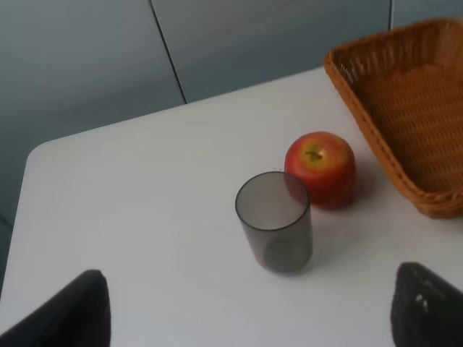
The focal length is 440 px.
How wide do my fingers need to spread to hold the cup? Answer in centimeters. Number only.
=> 6.3
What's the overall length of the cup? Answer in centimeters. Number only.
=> 10.6
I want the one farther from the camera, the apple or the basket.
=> basket
